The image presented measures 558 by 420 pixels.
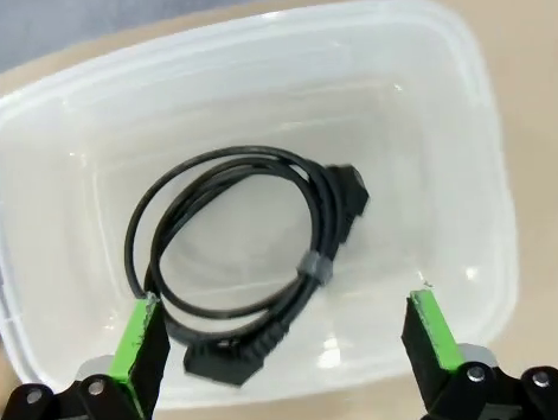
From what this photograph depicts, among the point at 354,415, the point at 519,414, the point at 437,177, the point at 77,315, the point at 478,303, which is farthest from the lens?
the point at 354,415

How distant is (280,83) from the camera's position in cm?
30.1

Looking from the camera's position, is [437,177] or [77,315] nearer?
[437,177]

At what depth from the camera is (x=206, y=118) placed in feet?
1.06

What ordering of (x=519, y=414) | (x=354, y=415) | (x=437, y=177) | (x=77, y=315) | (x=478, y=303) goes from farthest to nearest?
1. (x=354, y=415)
2. (x=77, y=315)
3. (x=437, y=177)
4. (x=478, y=303)
5. (x=519, y=414)

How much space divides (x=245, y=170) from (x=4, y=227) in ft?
0.59

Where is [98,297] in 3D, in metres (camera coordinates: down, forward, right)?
(0.075, 0.340, -0.153)

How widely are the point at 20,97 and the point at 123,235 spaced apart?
5.75 inches

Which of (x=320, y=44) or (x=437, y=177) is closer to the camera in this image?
(x=320, y=44)

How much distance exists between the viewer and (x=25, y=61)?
126.0cm

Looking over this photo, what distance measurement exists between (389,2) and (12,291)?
30.2cm

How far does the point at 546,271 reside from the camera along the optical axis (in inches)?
13.03

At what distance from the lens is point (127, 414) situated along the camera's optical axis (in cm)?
8.5

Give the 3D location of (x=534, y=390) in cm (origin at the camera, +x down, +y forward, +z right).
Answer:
(4.4, 8.4, 6.1)

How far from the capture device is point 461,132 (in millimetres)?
241

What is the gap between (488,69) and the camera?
1.056 ft

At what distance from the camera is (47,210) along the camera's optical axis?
0.31m

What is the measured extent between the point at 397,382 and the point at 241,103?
26.8 centimetres

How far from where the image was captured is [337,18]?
222 mm

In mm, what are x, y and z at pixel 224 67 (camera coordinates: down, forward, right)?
(-90, 260, -35)

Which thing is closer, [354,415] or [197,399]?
[197,399]

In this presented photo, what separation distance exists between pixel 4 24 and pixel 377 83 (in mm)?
1567
